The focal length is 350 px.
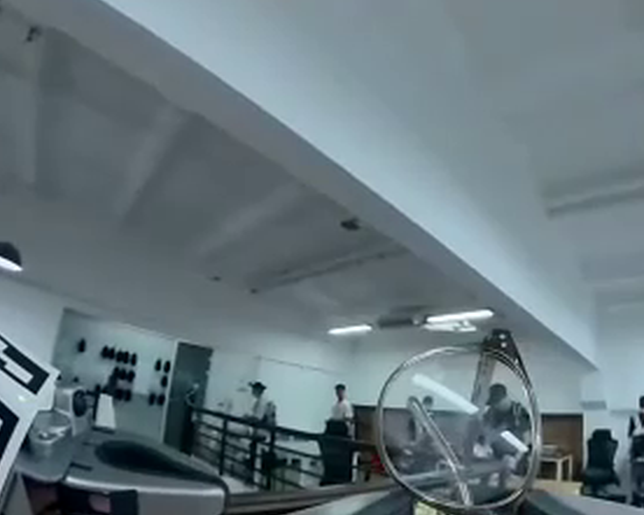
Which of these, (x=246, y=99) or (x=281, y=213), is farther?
(x=281, y=213)

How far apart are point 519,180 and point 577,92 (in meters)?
0.89

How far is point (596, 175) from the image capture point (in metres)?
2.70

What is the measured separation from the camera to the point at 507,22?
1997 mm

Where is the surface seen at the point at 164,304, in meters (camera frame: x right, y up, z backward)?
(-2.903, -0.767, -6.835)

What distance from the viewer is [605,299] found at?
13.685ft

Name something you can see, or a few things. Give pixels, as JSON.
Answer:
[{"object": "glasses", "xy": [456, 415]}]

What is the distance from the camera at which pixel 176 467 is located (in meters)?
0.24

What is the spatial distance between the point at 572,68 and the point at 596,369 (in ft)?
14.29

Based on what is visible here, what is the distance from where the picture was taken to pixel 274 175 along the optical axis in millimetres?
4032

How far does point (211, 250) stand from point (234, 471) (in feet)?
11.14

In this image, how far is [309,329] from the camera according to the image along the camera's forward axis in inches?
299.33

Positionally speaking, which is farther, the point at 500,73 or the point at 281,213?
the point at 281,213

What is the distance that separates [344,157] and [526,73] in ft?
5.98

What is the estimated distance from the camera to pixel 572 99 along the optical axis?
2.20m

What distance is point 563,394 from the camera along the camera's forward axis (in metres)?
4.41

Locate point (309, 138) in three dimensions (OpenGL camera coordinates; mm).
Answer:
(-62, 441, -1384)

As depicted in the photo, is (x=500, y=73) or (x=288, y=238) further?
(x=288, y=238)
